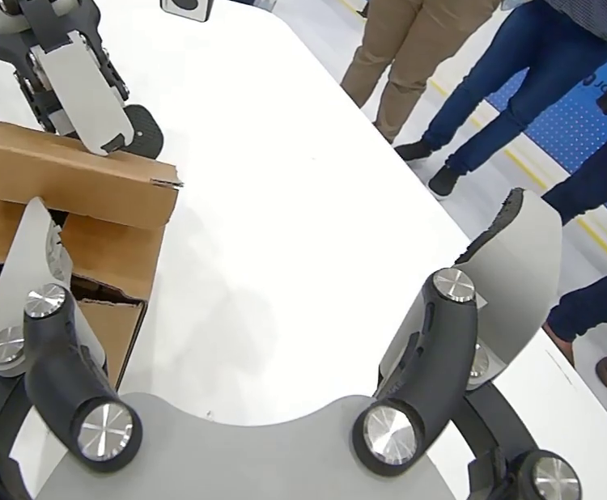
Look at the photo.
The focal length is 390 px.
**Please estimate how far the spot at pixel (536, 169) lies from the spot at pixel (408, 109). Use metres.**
approx. 1.51 meters

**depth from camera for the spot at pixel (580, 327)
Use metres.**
approx. 1.37 meters

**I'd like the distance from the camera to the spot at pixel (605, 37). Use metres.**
approx. 1.13 meters

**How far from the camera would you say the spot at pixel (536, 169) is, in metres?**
approx. 2.41 meters

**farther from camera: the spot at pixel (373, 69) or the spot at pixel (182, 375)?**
the spot at pixel (373, 69)

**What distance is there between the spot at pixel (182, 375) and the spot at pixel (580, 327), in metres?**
approx. 1.52 meters

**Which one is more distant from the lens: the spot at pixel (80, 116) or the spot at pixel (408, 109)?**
the spot at pixel (408, 109)

